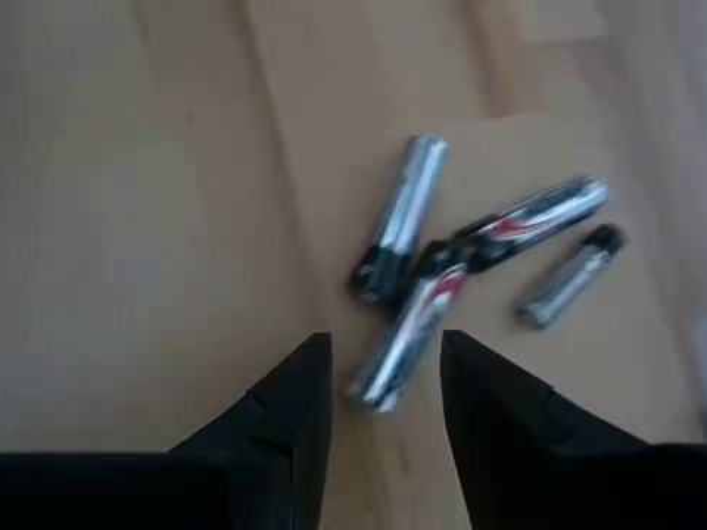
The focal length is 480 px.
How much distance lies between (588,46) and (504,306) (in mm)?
109

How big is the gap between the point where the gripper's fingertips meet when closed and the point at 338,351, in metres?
0.025

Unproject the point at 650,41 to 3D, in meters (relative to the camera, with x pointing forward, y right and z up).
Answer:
(0.192, 0.116, 0.087)

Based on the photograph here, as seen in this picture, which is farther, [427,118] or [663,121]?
[663,121]

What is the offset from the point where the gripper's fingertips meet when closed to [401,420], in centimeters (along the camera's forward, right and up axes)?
(2.3, 0.8, -2.4)

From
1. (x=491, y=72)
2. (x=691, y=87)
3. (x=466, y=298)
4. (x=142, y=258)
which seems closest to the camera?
(x=142, y=258)

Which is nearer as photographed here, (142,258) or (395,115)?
(142,258)

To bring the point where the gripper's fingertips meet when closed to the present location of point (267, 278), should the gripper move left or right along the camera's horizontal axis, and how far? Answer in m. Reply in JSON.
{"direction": "left", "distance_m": 0.029}

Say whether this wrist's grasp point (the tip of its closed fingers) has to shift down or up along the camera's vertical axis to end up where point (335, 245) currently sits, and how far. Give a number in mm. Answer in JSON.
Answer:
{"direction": "up", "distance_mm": 25}

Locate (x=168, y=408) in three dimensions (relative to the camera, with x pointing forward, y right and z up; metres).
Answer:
(0.118, -0.046, -0.036)

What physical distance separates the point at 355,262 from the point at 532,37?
0.110 meters

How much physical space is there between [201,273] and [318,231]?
35 millimetres

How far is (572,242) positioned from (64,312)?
0.151 m

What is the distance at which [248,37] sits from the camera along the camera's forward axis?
0.478ft

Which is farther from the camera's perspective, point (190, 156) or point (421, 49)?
point (421, 49)

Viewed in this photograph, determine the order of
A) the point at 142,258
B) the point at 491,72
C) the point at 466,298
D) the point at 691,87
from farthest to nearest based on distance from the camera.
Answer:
the point at 691,87
the point at 491,72
the point at 466,298
the point at 142,258

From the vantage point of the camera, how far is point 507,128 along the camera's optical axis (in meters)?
0.164

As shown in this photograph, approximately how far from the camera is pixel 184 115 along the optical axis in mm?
135

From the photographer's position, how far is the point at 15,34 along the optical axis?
0.417ft

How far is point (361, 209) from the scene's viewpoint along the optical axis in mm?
143

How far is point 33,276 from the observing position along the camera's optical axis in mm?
116

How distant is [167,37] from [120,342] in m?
0.089

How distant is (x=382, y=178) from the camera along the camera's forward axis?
14.7cm

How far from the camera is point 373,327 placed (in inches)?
5.36

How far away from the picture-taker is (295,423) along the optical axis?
0.065 meters

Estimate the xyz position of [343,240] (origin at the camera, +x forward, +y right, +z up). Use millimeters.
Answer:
(140, -3, 7)

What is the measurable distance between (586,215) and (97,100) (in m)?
0.150
